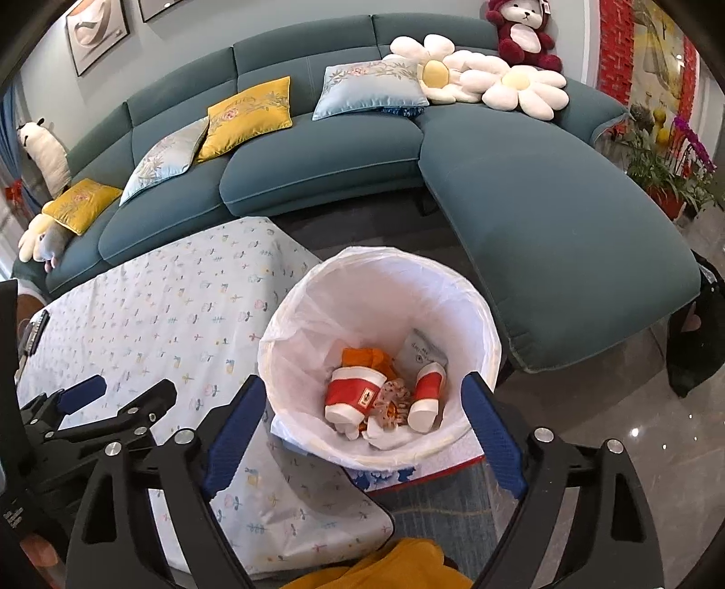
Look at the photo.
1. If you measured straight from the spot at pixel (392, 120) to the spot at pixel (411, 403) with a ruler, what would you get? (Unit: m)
About 0.893m, straight-line.
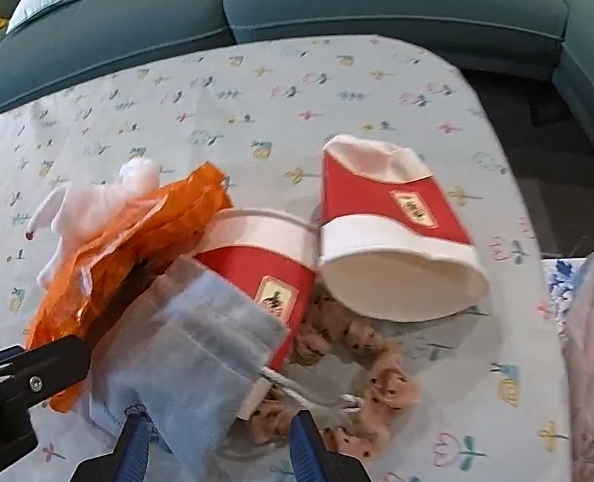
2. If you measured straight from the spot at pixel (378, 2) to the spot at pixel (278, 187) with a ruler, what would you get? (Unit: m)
About 0.604m, straight-line.
